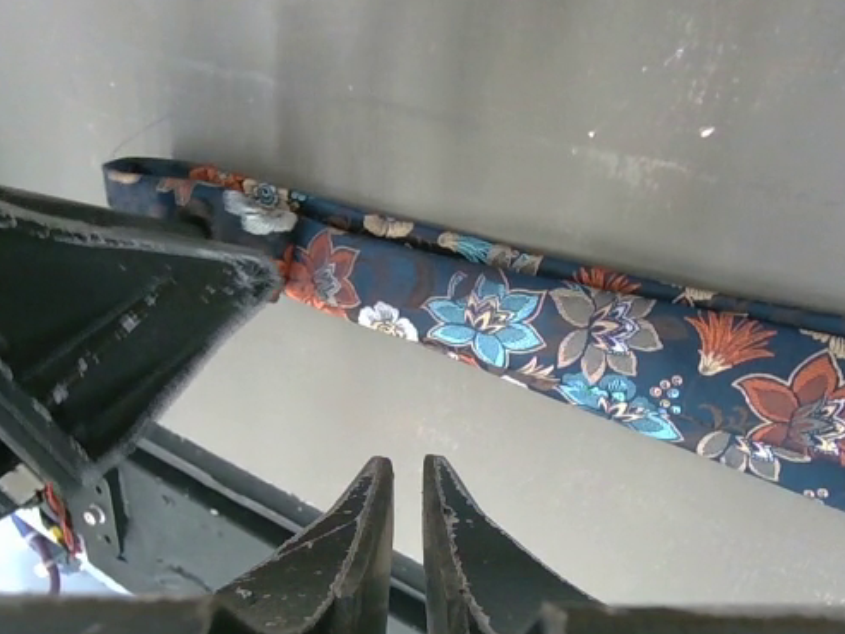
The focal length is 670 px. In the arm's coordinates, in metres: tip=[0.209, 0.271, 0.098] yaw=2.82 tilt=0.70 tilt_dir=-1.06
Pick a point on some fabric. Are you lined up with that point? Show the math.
Fabric: at (844, 410)
Spot straight below the gripper: (532, 364)
Error right in the image ≈ 0.081 m
Error up in the image ≈ 0.006 m (as if seen from straight overhead; perspective puts the point's pixel below the landing spot)
Image right, in the arm's axes = (cos(yaw), sin(yaw)) = (cos(2.82), sin(2.82)) = (-0.949, 0.316)
Image up, in the arm's axes = (-sin(yaw), cos(yaw)) = (-0.316, -0.949)
Move = error right × image right + error up × image up = 0.081 × (-0.949, 0.316) + 0.006 × (-0.316, -0.949) = (-0.079, 0.020) m
Goal = tip + move = (0.209, 0.271) + (-0.079, 0.020) = (0.130, 0.291) m
Distance to move = √((-0.079)² + 0.020²) = 0.081 m
Lined up (within 0.02 m)? 0.081 ≥ 0.02, so no
